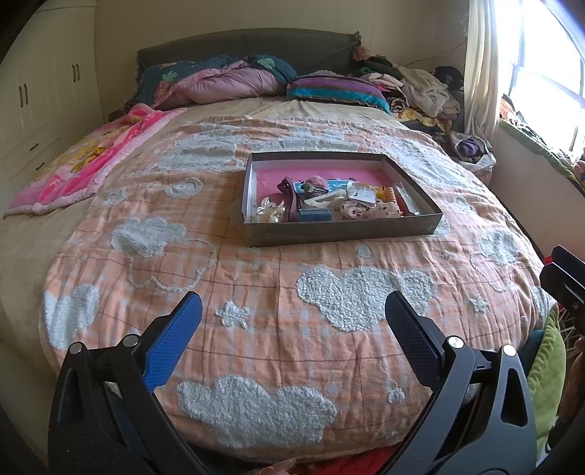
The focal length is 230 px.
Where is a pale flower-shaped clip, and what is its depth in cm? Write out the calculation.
Pixel: (269, 213)
Edge pixels: (256, 209), (285, 209)
Size in the image = 285 - 256 = 29 px
True size ≈ 4.0 cm
Depth = focal length · true size / size in the image = 230 · 4.0 / 29 = 31.7 cm
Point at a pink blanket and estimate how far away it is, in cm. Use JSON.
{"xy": [112, 145], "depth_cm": 58.0}
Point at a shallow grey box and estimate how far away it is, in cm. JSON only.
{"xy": [259, 235], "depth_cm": 27.6}
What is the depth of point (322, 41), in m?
1.480
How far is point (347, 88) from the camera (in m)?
1.069
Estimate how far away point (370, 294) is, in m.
0.247
